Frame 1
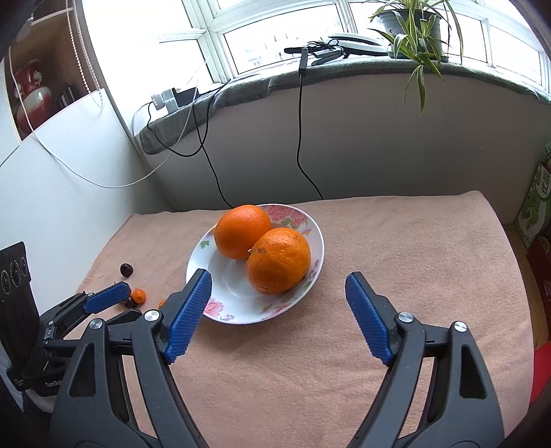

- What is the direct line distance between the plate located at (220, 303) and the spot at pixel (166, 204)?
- 56.4 cm.
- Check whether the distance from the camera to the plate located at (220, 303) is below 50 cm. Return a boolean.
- True
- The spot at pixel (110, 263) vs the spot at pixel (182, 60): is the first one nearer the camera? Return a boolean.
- True
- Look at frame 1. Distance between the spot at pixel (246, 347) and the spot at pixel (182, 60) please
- 112.4 cm.
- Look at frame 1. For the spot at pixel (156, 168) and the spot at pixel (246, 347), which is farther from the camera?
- The spot at pixel (156, 168).
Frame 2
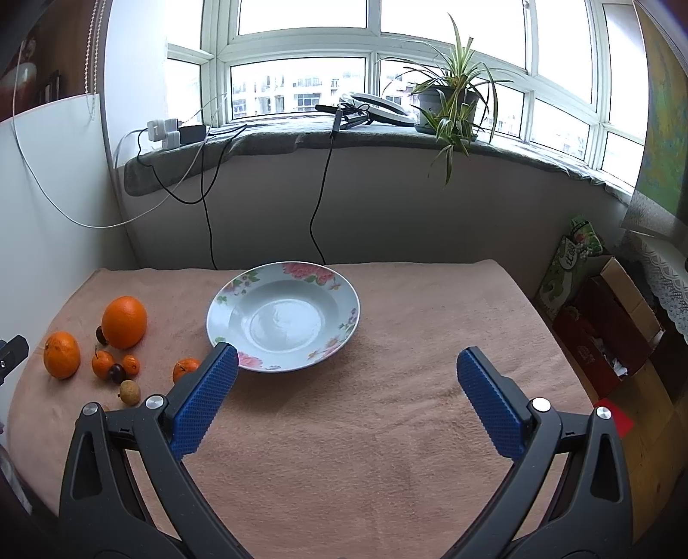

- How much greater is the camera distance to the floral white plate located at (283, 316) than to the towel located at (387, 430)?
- 11.7 cm.
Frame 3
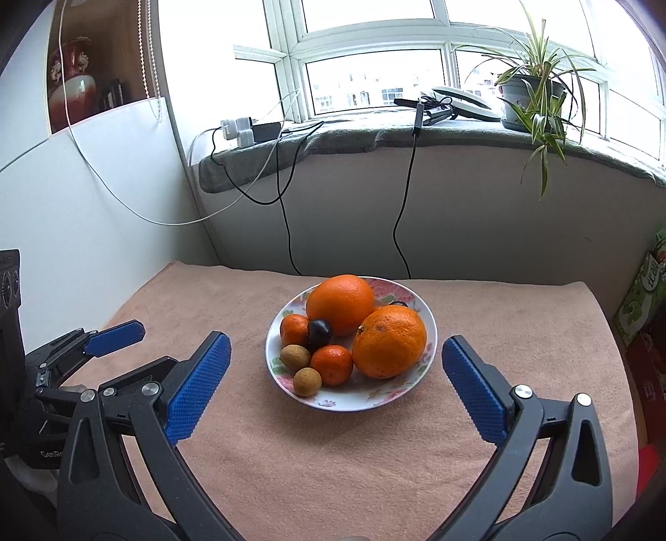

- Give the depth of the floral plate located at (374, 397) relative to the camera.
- 19.8 cm.
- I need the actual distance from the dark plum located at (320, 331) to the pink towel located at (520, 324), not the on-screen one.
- 24.1 cm.
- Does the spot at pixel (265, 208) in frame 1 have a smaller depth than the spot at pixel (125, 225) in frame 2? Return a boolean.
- True
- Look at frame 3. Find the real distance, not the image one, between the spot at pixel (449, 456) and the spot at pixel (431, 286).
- 22.5 cm.
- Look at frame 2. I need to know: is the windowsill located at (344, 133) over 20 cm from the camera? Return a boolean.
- True
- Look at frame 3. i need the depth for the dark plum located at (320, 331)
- 23.7 cm.
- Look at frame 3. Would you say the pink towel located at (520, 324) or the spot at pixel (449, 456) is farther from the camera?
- The pink towel located at (520, 324).
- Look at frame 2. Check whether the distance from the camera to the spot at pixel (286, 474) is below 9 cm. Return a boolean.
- False
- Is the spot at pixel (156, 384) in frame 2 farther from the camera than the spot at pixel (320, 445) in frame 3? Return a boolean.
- True
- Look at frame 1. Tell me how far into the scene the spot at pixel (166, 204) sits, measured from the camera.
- 66.8 cm.
